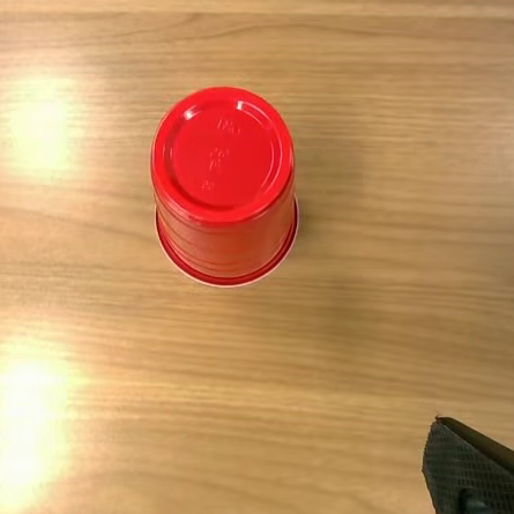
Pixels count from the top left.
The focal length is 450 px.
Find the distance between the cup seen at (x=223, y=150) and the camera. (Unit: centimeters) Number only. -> 19.3
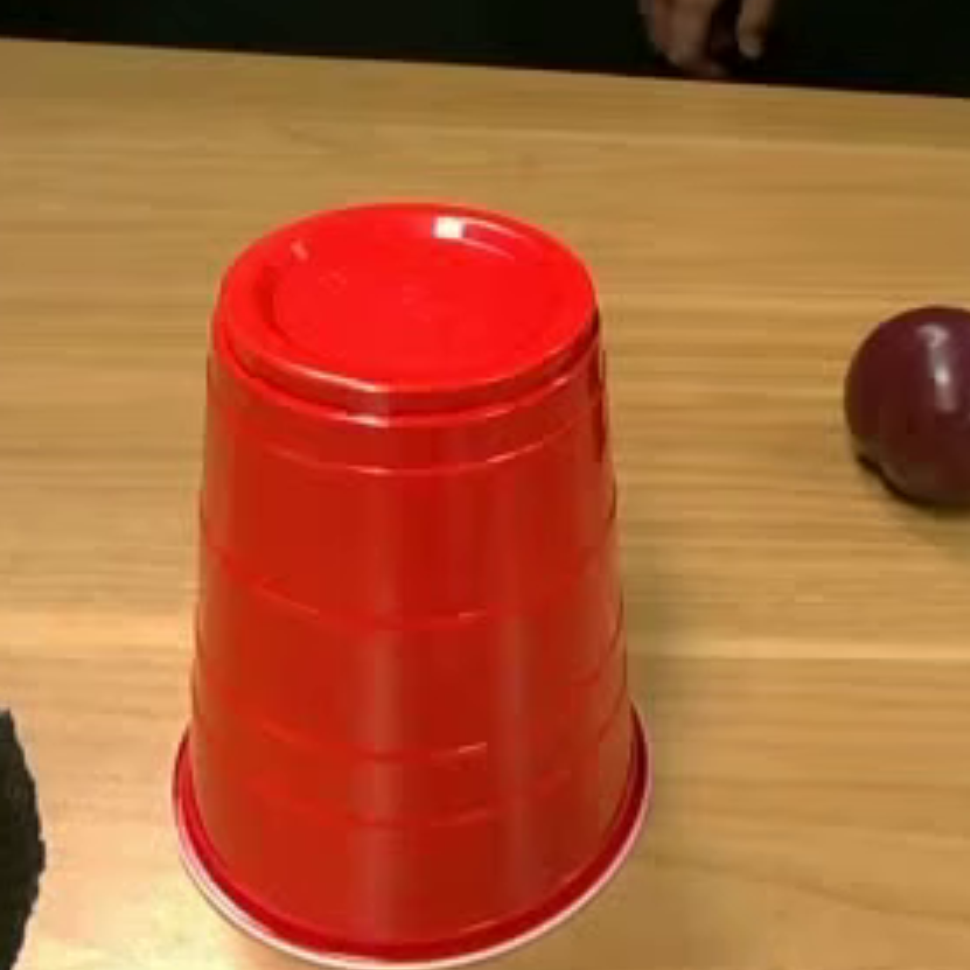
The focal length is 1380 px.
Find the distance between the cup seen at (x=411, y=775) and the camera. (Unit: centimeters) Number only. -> 22.6
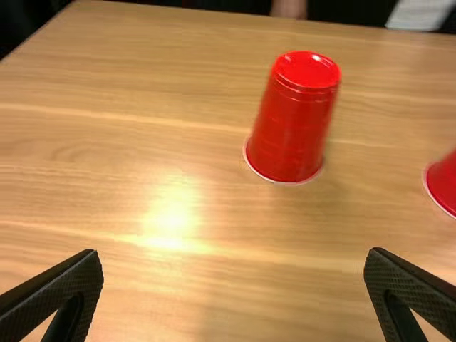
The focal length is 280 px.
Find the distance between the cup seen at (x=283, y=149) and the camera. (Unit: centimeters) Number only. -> 28.0
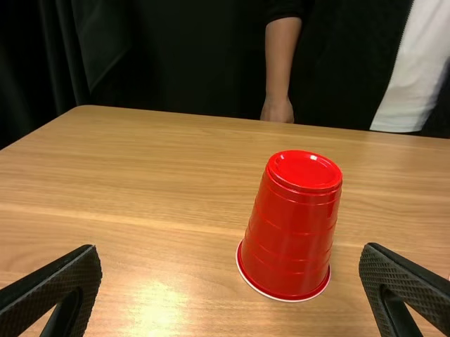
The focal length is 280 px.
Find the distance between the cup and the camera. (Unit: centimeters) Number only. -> 23.0
